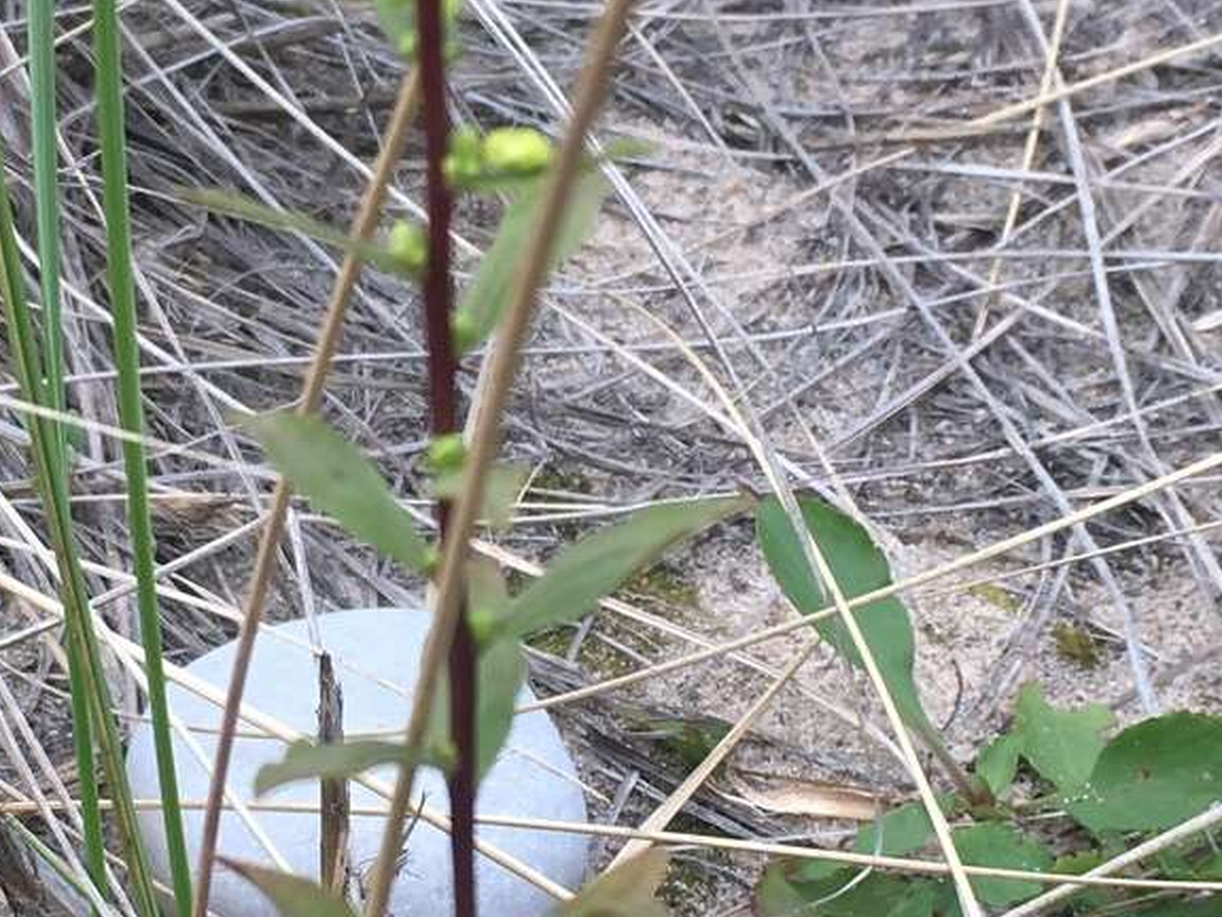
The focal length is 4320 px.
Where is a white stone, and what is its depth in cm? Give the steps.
Pixel: (291, 818)
Edge pixels: (121, 718), (582, 879)
Size in the image = √((582 - 121)² + (879 - 718)²) = 488 px
Physical size ≈ 8.1 cm
Distance = focal length · physical size / size in the image = 4320 · 8.1 / 488 = 71.7 cm
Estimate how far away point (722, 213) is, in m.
0.923
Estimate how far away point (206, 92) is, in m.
0.921
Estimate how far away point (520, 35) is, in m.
0.925
